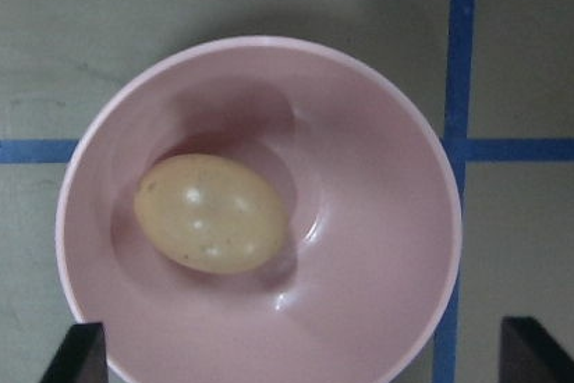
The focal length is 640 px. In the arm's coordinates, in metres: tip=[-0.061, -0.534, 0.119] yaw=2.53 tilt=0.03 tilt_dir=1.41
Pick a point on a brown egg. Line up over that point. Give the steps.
Brown egg: at (211, 213)
Going straight down, the gripper lands at: (278, 231)
Error right in the picture ≈ -0.025 m
Error up in the picture ≈ 0.008 m
Picture right, in the arm's axes = (cos(yaw), sin(yaw)) = (cos(2.53), sin(2.53)) = (-0.819, 0.574)
Picture up, in the arm's axes = (-sin(yaw), cos(yaw)) = (-0.574, -0.819)
Move = error right × picture right + error up × picture up = -0.025 × (-0.819, 0.574) + 0.008 × (-0.574, -0.819) = (0.016, -0.021) m
Goal = tip + move = (-0.061, -0.534) + (0.016, -0.021) = (-0.045, -0.555) m
Distance to move = √(0.016² + (-0.021)²) = 0.026 m
Already lined up (within 0.02 m)? 0.026 ≥ 0.02, so no
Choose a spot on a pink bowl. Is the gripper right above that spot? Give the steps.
Pink bowl: at (282, 344)
Going straight down, the gripper lands at: (278, 231)
Error right in the picture ≈ 0.002 m
Error up in the picture ≈ -0.048 m
Picture right, in the arm's axes = (cos(yaw), sin(yaw)) = (cos(2.53), sin(2.53)) = (-0.819, 0.574)
Picture up, in the arm's axes = (-sin(yaw), cos(yaw)) = (-0.574, -0.819)
Move = error right × picture right + error up × picture up = 0.002 × (-0.819, 0.574) + (-0.048) × (-0.574, -0.819) = (0.026, 0.040) m
Goal = tip + move = (-0.061, -0.534) + (0.026, 0.040) = (-0.035, -0.494) m
Distance to move = √(0.026² + 0.040²) = 0.048 m
Lined up (within 0.02 m)? 0.048 ≥ 0.02, so no
